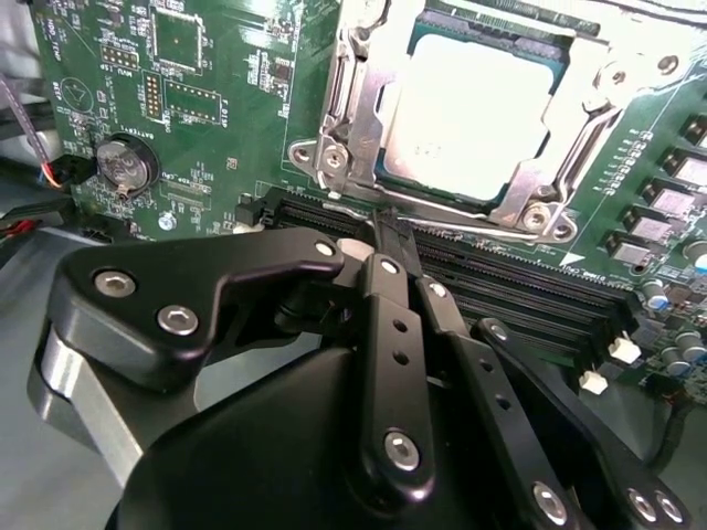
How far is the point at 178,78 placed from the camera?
0.145 meters

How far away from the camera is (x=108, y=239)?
7.52 inches

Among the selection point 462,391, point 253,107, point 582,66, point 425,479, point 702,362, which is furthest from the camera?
point 702,362

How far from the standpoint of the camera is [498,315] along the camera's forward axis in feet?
0.564

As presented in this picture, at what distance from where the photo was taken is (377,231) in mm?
138

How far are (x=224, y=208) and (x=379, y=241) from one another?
0.239ft

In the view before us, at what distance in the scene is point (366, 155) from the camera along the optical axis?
0.460ft

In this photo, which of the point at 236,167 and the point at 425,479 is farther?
the point at 236,167

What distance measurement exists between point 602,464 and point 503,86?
0.095m

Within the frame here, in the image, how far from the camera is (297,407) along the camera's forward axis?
7.2cm

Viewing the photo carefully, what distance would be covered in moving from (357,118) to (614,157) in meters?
0.079

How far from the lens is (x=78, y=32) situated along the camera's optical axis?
0.141 m

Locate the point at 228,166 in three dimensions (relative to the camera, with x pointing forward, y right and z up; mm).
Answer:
(161, -46, 36)

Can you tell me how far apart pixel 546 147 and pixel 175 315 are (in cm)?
11.2

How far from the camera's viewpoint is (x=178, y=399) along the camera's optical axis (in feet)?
0.233

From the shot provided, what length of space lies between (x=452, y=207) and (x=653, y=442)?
0.126 m

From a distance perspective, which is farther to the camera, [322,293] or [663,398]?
[663,398]

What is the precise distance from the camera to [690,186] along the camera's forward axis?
131mm

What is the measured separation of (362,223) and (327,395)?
0.281ft

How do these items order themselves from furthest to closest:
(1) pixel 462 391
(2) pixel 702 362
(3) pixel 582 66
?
(2) pixel 702 362 > (3) pixel 582 66 > (1) pixel 462 391

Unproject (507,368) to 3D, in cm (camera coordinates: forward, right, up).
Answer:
(10.8, 3.8, -2.6)

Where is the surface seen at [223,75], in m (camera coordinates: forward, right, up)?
(0.141, -0.042, 0.061)

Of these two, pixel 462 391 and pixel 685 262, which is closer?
pixel 462 391
